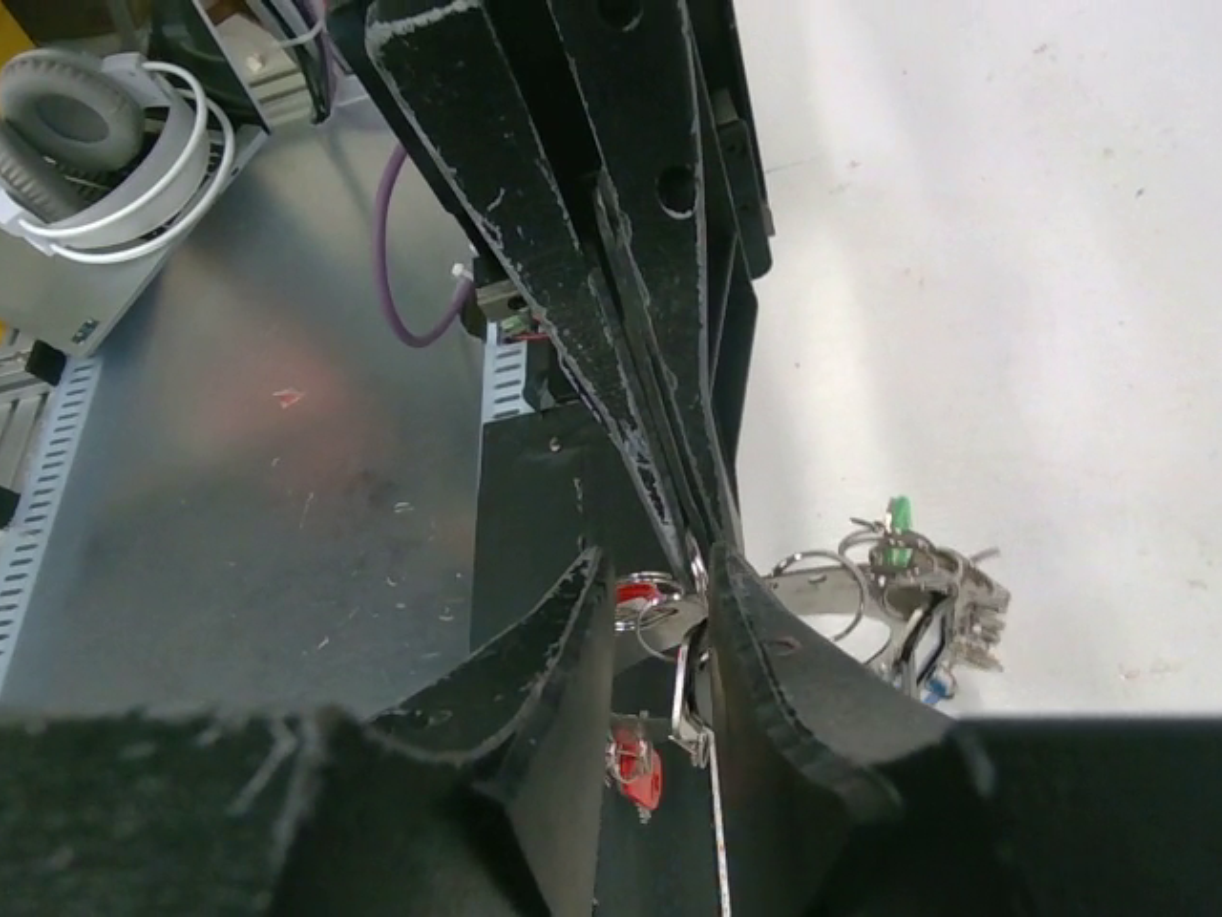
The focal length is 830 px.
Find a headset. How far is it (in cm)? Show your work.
Position in the image: (84, 182)
Opposite edges: (17, 236), (170, 66)
Apparent size = √((170 - 17)² + (236 - 66)²) = 229 px
True size ≈ 18.1 cm
Distance from the camera = focal length · true size / apparent size = 830 · 18.1 / 229 = 65.6 cm
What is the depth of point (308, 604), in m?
0.484
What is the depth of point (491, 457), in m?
0.493
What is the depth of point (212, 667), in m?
0.484
